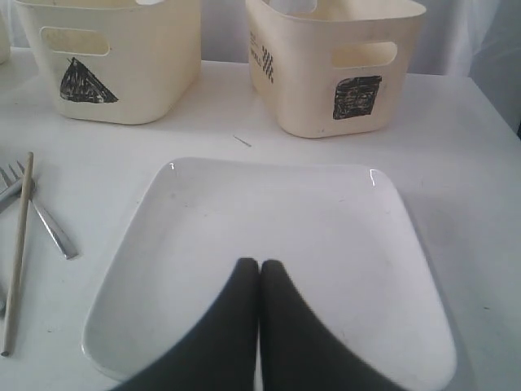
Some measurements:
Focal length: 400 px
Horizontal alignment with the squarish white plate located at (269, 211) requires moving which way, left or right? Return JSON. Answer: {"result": "right"}
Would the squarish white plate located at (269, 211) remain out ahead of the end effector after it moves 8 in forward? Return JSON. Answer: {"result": true}
